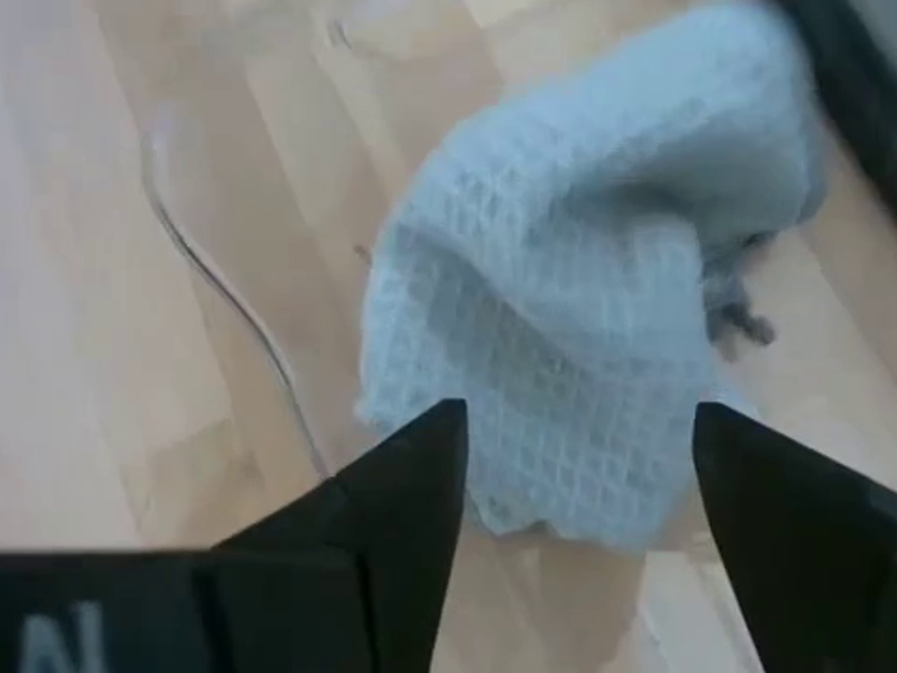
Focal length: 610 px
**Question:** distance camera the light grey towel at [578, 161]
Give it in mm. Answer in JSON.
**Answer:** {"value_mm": 138}

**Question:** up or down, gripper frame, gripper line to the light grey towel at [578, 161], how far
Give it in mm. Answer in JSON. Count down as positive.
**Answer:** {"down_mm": -44}

